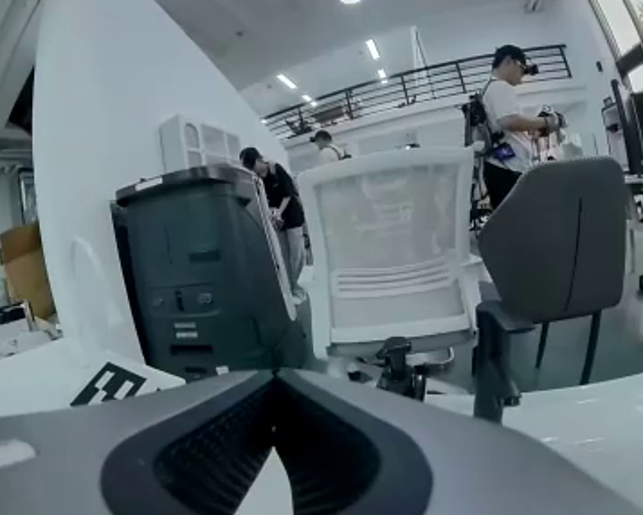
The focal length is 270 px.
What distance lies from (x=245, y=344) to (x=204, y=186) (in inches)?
23.58

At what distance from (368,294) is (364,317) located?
6.5 centimetres

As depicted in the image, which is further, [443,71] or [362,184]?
[443,71]

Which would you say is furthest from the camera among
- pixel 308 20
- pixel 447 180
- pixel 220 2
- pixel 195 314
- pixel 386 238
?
pixel 308 20

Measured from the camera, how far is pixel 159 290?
3.067ft

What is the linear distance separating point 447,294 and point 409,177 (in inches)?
13.64

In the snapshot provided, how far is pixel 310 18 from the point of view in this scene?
4290 mm

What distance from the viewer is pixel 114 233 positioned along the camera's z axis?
2.874ft

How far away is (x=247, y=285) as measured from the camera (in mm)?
959

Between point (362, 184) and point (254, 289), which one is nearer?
point (362, 184)

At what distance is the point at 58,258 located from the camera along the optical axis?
26.32 inches

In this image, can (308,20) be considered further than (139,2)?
Yes

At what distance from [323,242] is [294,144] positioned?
540.7 centimetres

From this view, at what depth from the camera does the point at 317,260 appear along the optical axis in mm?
763

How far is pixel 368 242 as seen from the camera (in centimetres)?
72.4

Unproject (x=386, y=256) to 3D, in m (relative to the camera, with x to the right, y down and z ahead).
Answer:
(0.176, -0.002, 0.738)

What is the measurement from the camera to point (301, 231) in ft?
7.983

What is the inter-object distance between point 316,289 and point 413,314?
0.278m

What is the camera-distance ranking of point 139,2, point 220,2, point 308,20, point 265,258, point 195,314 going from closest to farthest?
point 195,314 → point 265,258 → point 139,2 → point 220,2 → point 308,20

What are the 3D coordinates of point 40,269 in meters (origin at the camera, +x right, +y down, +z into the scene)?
(-1.905, 0.120, 1.270)

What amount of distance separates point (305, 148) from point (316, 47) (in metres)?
2.260

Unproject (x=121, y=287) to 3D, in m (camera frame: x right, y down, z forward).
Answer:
(-0.782, 0.131, 0.893)

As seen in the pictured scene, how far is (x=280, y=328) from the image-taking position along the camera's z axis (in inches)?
44.24
